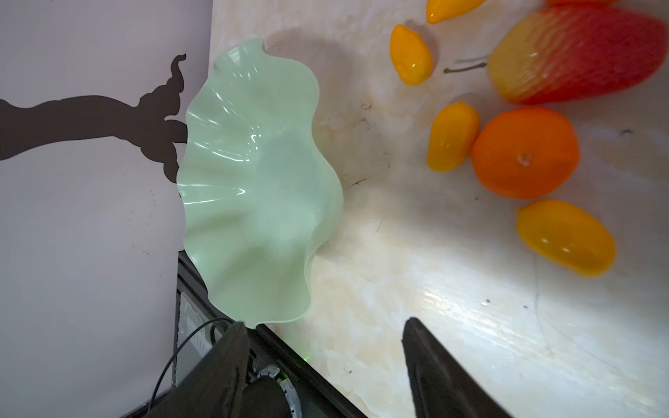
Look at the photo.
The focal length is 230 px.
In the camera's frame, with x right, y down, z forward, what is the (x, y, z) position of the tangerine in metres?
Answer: (0.093, -0.020, 0.109)
